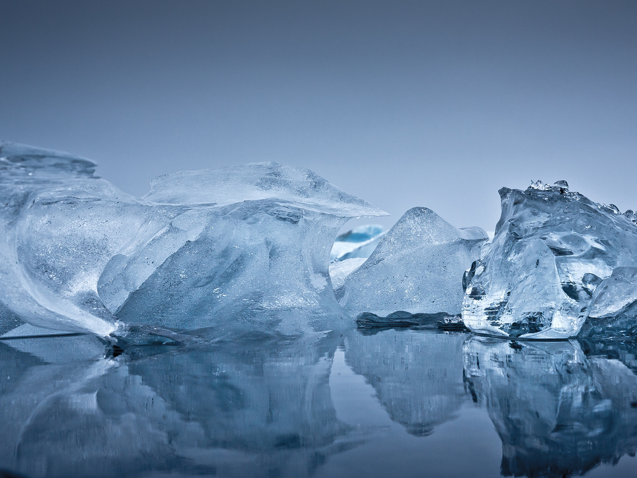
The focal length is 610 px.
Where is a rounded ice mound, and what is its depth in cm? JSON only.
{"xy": [414, 268], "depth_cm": 207.8}
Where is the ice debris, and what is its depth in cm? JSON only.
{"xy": [591, 275], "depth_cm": 146.1}
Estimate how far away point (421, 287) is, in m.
2.064
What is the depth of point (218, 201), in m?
1.689
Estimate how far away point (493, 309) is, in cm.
159.3
